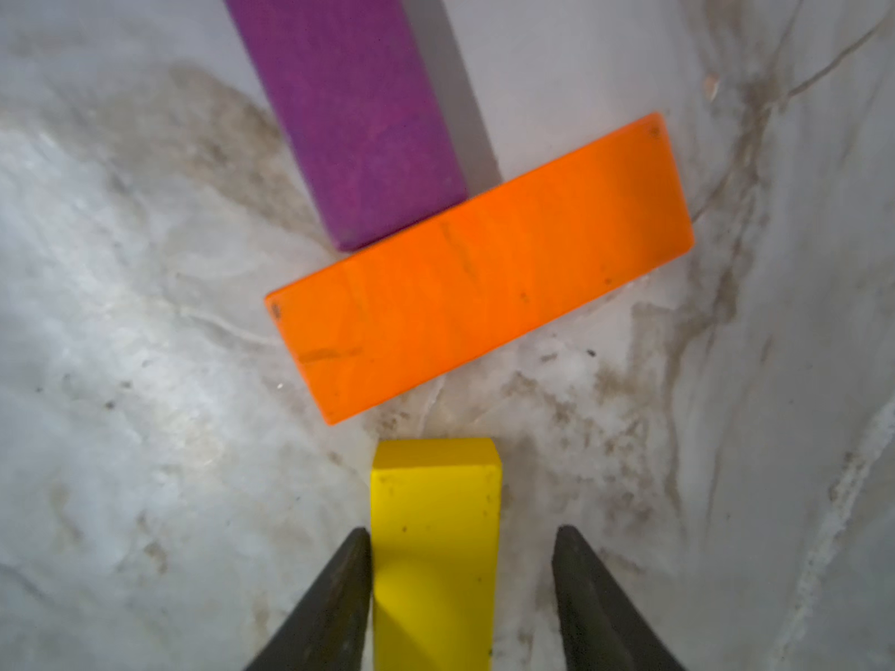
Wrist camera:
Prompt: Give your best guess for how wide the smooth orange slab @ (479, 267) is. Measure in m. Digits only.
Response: 0.028

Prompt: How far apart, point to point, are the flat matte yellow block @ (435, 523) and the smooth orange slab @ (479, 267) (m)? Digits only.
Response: 0.054

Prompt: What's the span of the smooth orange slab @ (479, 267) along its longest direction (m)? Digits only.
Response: 0.088

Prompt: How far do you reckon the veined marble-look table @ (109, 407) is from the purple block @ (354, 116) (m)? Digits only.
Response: 0.083

